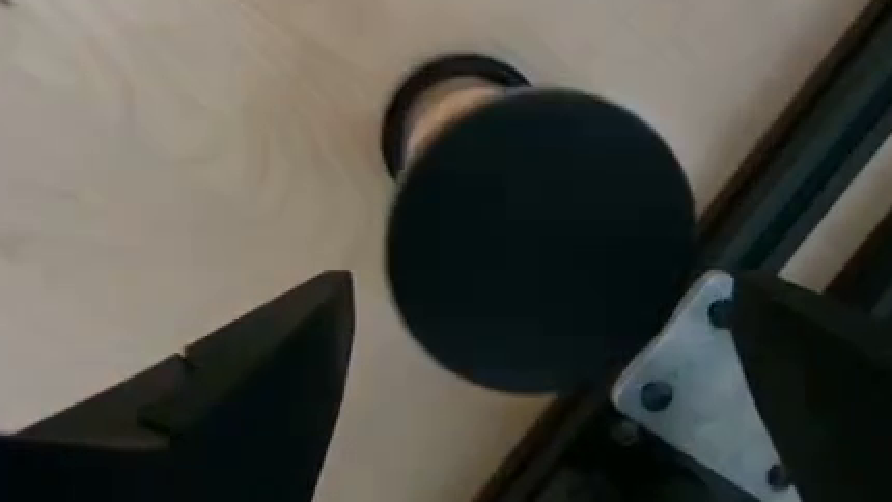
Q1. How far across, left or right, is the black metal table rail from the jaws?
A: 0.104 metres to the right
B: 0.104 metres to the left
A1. A

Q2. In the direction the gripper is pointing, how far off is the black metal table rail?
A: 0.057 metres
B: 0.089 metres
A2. B

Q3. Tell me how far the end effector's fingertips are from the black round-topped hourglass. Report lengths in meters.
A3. 0.016 metres

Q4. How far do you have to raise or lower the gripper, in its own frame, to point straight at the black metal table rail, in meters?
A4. 0.018 metres up

